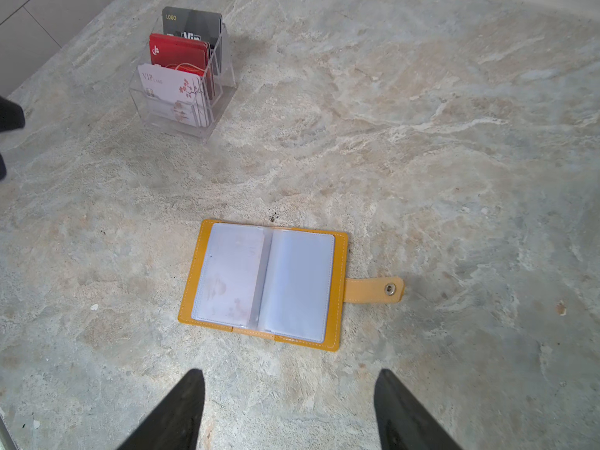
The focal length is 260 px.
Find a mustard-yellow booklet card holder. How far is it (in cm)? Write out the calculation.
Location: (270, 286)
Edge pixels: (191, 264), (394, 302)
Size in the image = √((394 - 191)² + (302 - 264)²) = 207 px
Actual size ≈ 20.0 cm
Distance from the camera = focal length · actual size / size in the image = 260 · 20.0 / 207 = 25.1 cm
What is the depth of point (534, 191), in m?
0.250
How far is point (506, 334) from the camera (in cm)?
21.7
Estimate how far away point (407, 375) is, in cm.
22.0
